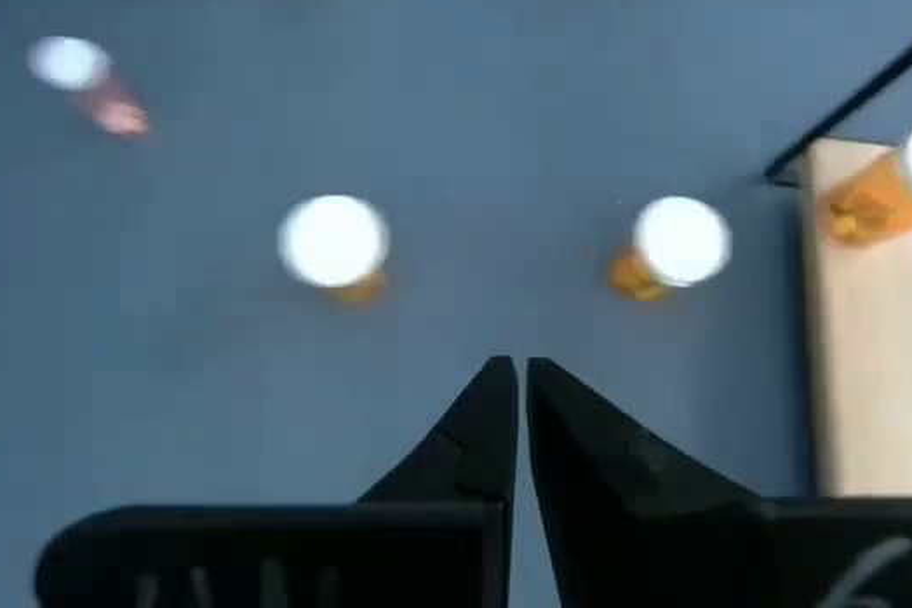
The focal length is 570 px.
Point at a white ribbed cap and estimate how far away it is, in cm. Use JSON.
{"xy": [70, 61], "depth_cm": 28.5}
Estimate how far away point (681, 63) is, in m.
0.380
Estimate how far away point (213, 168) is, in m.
0.336
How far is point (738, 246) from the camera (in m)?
0.351
